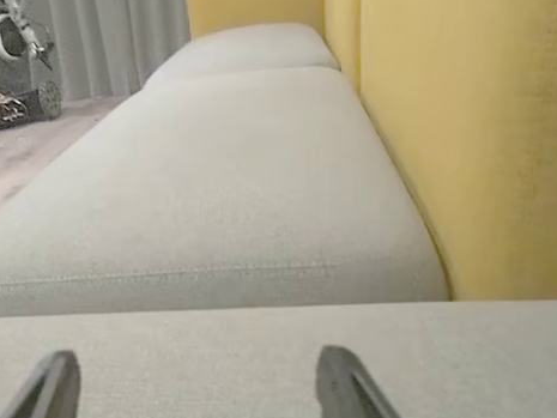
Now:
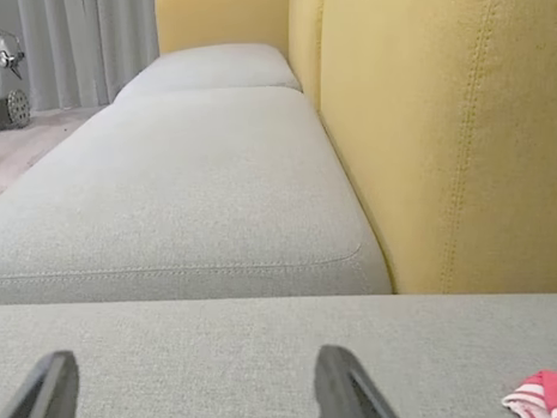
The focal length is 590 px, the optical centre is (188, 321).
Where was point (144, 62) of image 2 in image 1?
[174, 47]
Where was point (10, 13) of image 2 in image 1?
[39, 3]
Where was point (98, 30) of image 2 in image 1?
[128, 17]
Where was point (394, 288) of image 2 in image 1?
[451, 288]
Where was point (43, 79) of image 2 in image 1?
[74, 69]
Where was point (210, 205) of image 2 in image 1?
[240, 198]
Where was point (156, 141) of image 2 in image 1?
[183, 129]
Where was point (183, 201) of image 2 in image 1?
[211, 195]
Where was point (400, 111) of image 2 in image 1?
[456, 87]
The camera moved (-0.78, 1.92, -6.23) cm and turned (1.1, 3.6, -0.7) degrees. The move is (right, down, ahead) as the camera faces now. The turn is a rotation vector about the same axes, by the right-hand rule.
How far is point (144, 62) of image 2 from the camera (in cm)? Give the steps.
Same point in image 1: (174, 47)
Lens distortion: small
Without the rotation = (174, 47) rotated by (-1.1, -3.6, 0.7) degrees = (140, 59)
Shift in x = 140 - 144 = -4 px, too small to triangulate
Depth: about 361.3 cm
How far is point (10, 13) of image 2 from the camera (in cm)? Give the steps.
Same point in image 1: (39, 3)
Lens distortion: small
Without the rotation = (39, 3) rotated by (-1.1, -3.6, 0.7) degrees = (5, 10)
Shift in x = 5 - 10 = -5 px, too small to triangulate
Depth: about 354.6 cm
